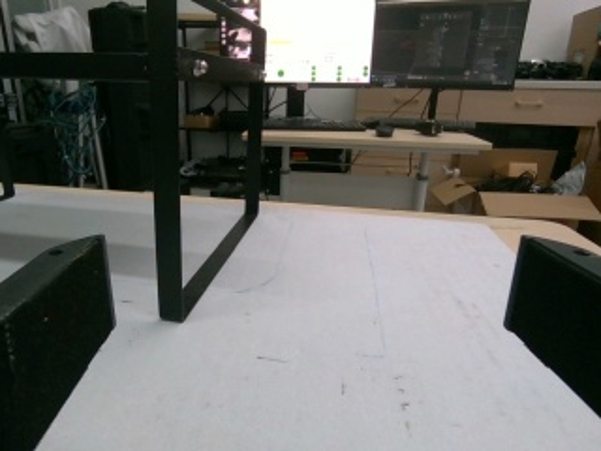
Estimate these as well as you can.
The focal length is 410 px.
The distance between the camera and the spot at pixel (x=21, y=262) comes out to 29.7 centimetres.
A string stretched from the spot at pixel (x=273, y=55) to the spot at pixel (x=359, y=61) would measure 33.3 centimetres.
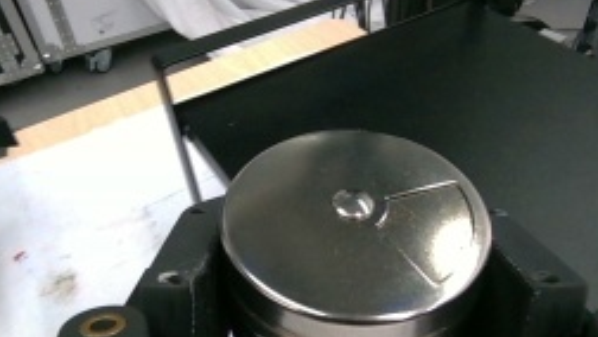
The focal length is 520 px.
The distance between the camera and the spot at pixel (x=46, y=39) comes out to 173.2 centimetres.
A string stretched from the spot at pixel (x=53, y=252) to the spot at pixel (x=46, y=39) would measure 156.7 centimetres.
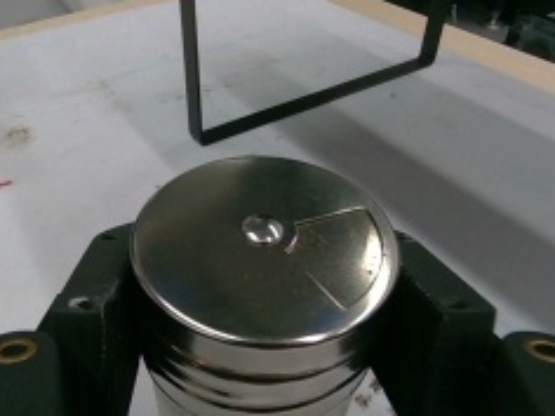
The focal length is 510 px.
The distance between the camera and the spot at pixel (x=19, y=1) comes out to 160.8 centimetres.
A string stretched from the spot at pixel (x=5, y=200) to the spot at pixel (x=19, y=1) would measure 165.3 centimetres.
